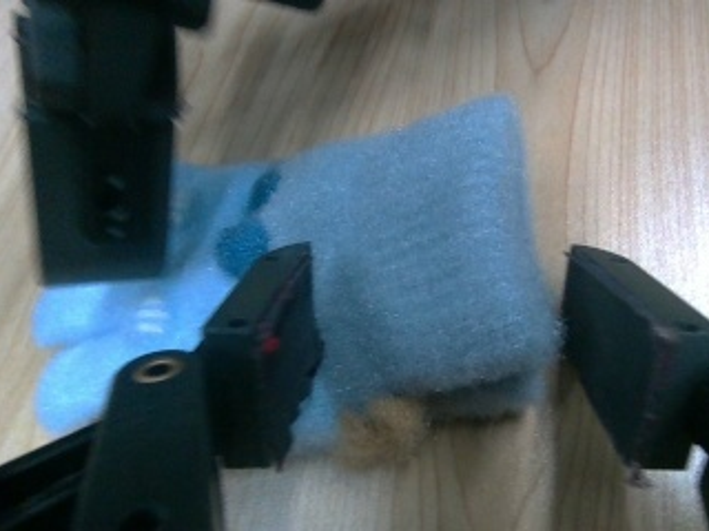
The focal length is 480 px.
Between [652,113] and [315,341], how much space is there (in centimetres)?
10.6

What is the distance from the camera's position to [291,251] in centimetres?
9.3

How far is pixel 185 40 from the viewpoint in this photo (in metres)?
0.20

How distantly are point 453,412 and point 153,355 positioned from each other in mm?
61

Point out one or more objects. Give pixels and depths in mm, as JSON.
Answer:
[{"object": "sock", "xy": [424, 266], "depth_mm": 100}]

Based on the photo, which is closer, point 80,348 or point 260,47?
point 80,348

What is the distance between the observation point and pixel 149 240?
4.16 inches

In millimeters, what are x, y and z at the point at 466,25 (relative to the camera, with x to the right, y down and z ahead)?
(37, -80, 157)

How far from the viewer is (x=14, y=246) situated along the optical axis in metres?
0.18

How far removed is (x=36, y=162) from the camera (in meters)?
0.09

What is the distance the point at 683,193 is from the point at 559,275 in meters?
0.04

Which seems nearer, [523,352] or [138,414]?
[138,414]

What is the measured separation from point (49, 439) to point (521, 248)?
0.13m

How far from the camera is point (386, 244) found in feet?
0.35

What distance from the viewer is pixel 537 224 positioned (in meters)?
0.12

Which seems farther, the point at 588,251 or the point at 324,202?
the point at 324,202

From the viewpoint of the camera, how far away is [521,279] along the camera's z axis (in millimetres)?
89

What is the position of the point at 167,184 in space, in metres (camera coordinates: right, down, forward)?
(-0.038, -0.016, 0.102)
